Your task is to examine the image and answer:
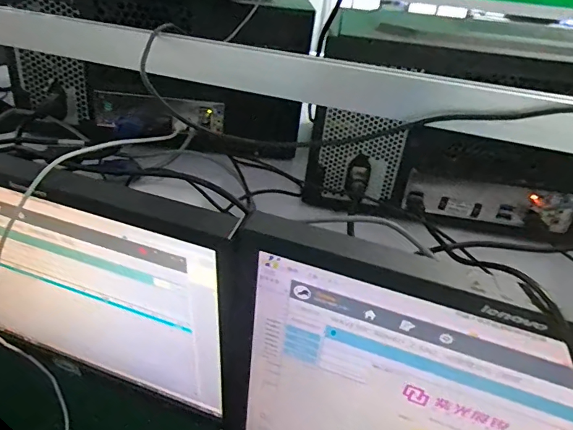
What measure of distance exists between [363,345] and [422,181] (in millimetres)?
183

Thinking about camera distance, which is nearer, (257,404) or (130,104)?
(257,404)

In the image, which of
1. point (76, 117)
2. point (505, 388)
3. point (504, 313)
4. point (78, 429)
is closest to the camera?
point (504, 313)

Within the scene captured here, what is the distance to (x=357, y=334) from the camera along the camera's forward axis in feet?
1.123

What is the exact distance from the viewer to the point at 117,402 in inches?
23.69

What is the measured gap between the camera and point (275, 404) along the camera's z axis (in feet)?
1.409

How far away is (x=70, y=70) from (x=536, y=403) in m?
0.553

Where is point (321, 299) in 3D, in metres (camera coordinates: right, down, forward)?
(0.026, 0.063, 0.336)

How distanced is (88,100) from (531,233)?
0.510 m

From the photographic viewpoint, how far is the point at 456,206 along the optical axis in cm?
45.7

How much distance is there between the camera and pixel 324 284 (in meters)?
0.329

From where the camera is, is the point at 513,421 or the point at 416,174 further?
the point at 416,174

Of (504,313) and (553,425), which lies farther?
(553,425)

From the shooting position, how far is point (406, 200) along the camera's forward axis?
0.458 m

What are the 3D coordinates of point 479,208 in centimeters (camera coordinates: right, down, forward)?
(19.0, -0.6, 45.6)

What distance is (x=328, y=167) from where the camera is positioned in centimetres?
45.2

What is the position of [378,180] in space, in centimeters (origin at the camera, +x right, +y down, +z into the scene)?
(9.1, -3.4, 45.5)

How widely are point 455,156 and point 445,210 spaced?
0.056 metres

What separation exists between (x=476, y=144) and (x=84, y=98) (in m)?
0.437

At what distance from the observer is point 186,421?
2.129ft

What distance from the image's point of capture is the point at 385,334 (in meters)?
0.333

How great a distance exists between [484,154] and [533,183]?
0.053 m

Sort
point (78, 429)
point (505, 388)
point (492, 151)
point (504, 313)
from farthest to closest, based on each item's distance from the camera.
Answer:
point (78, 429) → point (492, 151) → point (505, 388) → point (504, 313)
